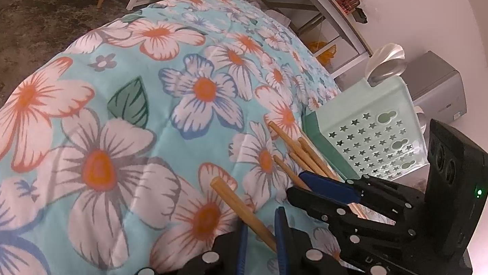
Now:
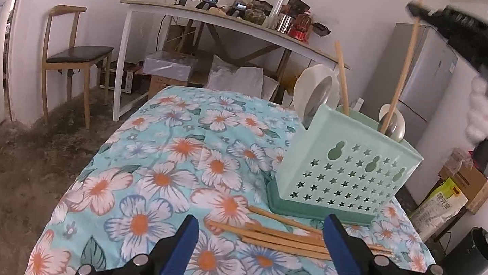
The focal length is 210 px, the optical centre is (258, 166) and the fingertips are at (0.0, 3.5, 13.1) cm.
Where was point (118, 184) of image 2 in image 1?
[186, 38]
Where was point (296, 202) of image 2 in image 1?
[328, 143]
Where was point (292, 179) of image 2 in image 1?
[341, 120]
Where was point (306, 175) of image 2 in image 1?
[353, 123]
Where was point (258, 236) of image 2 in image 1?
[304, 157]
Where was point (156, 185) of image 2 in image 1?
[228, 59]
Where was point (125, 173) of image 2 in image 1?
[194, 31]
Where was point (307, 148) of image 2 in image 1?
[368, 101]
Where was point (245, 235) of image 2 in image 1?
[295, 151]
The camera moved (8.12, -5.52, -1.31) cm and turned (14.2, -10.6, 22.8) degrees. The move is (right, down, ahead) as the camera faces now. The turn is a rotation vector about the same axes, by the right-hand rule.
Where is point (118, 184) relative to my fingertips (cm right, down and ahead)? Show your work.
Match in image 1: (186, 38)
Lens distortion: too large to triangulate
Estimated depth ≈ 17.1 cm
Right of the camera ≈ -13.6 cm
Down from the camera ≈ 1.8 cm
From the fingertips = (right, down, depth) − fingertips = (-13.6, 1.8, 17.1) − (0.0, 3.5, 13.1) = (-13.6, -1.7, 4.0) cm
Between the fingers? no
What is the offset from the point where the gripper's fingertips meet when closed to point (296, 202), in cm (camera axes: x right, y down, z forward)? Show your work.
Match in image 1: (328, 143)
Lens distortion: small
Without the rotation = (328, 143) rotated by (-14.2, 10.6, -22.8) degrees = (367, 159)
Disparity in x = 367 − 296 = 71 px
Pixels from centre = 367 − 258 = 109 px
Depth = (focal length × move right − pixels from centre × move ahead) / disparity = (210 × 8.12 − 109 × (-1.31)) / 71 = (1705.2 − (-142.79)) / 71 = 1847.99 / 71 = 26.0 cm
Right of the camera ≈ 4.9 cm
Down from the camera ≈ 4.6 cm
From the fingertips = (right, down, depth) − fingertips = (4.9, 4.6, 26.0) − (0.0, 3.5, 13.1) = (4.9, 1.1, 12.9) cm
Between the fingers? no
